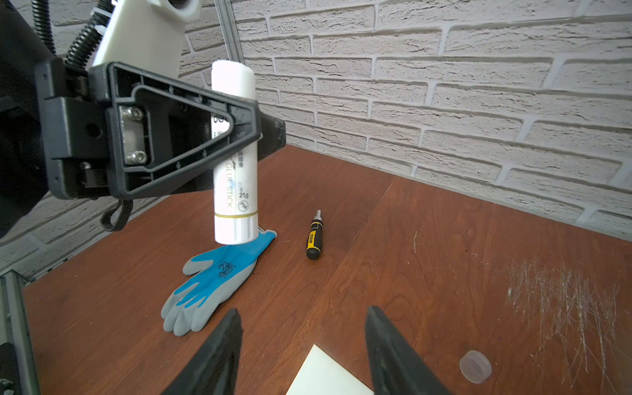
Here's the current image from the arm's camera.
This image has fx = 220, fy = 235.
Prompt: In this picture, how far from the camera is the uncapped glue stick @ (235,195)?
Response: approximately 0.121 metres

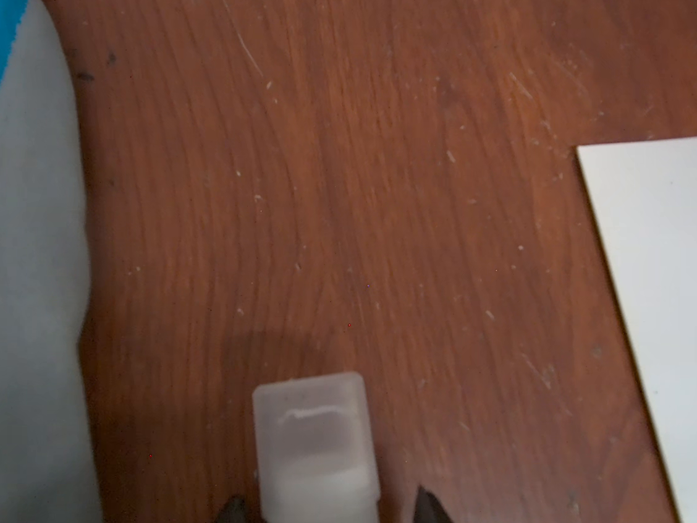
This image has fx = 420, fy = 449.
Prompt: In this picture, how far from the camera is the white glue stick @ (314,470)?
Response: approximately 0.082 metres

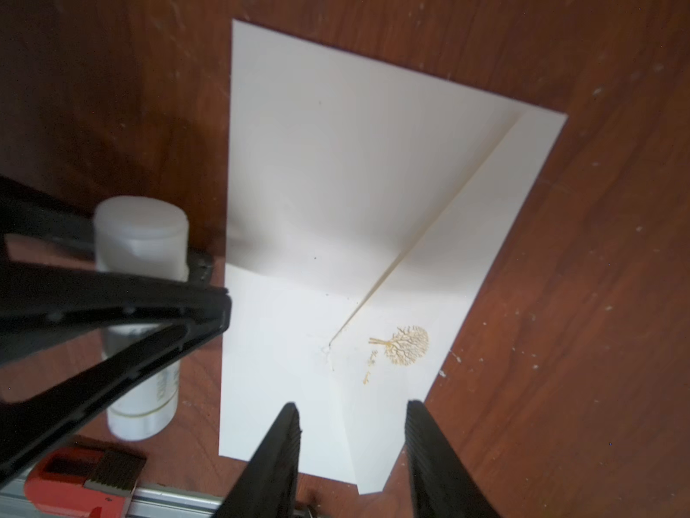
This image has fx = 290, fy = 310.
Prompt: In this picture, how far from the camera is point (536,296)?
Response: approximately 0.127 metres

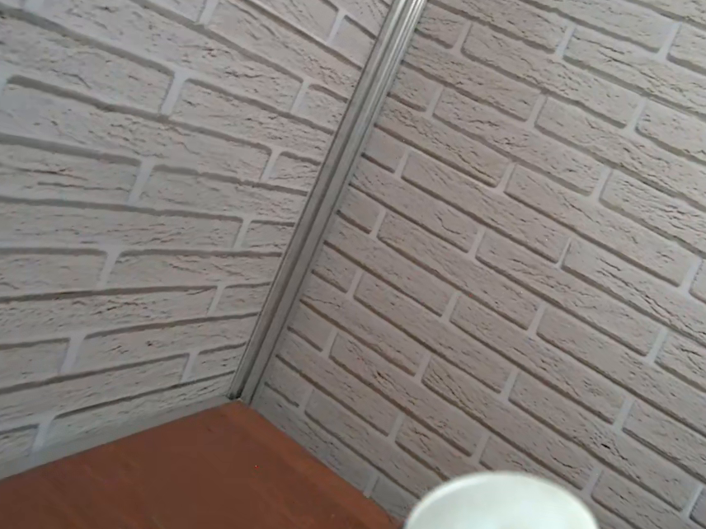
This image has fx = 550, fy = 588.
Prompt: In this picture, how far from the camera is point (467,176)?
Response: approximately 0.754 metres

